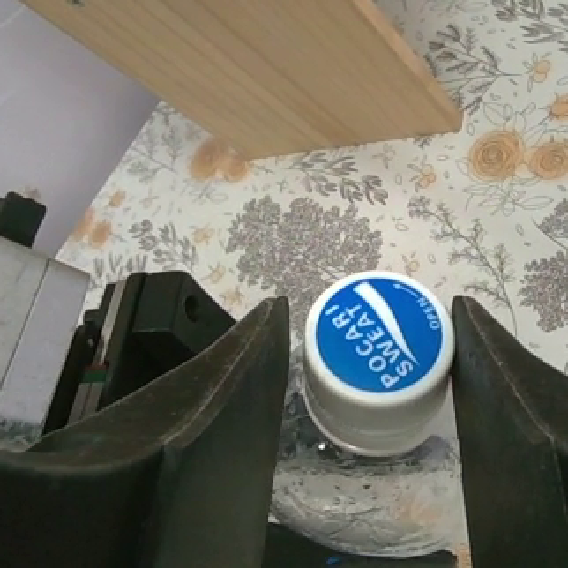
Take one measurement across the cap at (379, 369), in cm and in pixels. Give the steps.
Actual span: about 3.8 cm
Edges: (379, 272), (379, 455)
Span in pixels = 455 - 272 = 183 px
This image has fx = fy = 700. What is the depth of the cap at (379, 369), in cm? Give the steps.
Depth = focal length * actual span / span in pixels = 700 * 3.8 / 183 = 14.5 cm
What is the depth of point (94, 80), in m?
0.681
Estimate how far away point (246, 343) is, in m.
0.113
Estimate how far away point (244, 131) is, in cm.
54.6
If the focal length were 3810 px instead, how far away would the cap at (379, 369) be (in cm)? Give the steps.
Depth = focal length * actual span / span in pixels = 3810 * 3.8 / 183 = 79.1 cm
